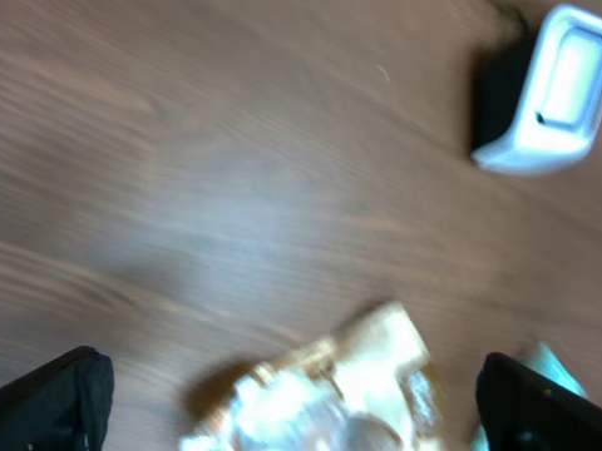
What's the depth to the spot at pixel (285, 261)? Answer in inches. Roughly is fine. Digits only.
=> 13
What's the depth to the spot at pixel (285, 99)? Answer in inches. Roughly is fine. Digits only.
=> 13
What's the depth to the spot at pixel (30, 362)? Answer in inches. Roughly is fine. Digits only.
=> 10
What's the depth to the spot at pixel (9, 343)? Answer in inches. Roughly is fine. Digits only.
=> 10
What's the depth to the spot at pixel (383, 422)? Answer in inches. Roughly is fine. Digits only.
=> 12
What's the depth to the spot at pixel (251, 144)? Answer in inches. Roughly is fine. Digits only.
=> 12
